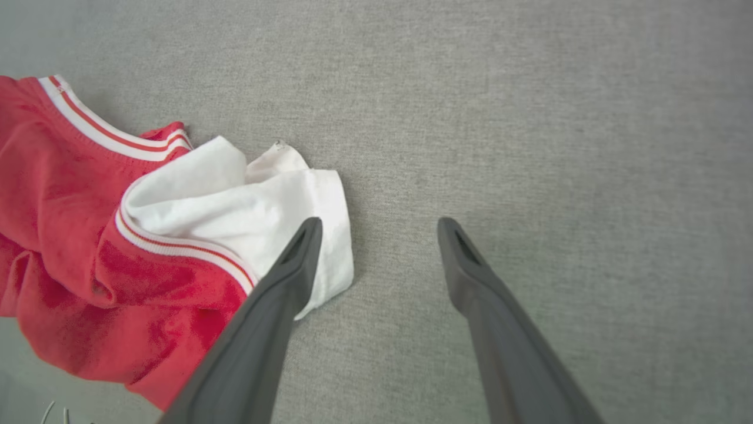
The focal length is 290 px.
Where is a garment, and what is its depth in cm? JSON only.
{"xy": [147, 225], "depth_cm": 12.3}
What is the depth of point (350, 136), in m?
0.165
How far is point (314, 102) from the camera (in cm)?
17.6
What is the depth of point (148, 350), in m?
0.152
